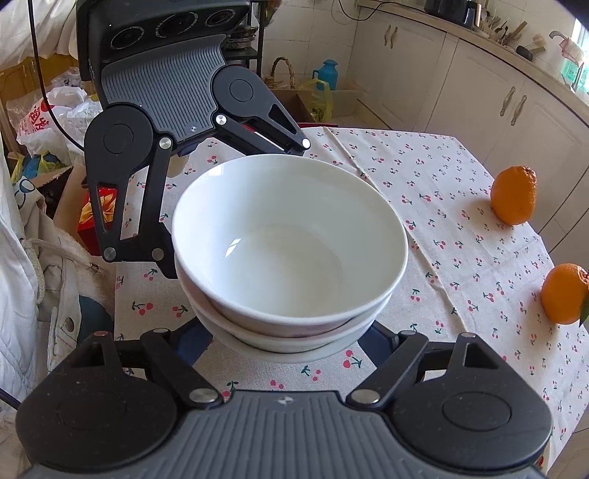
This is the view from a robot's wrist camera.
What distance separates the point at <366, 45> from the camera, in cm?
131.5
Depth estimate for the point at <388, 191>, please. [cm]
31.9
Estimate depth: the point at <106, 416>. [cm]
4.2
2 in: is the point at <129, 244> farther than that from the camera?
Yep.
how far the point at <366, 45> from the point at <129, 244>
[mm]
1865
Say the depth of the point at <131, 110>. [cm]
12.0
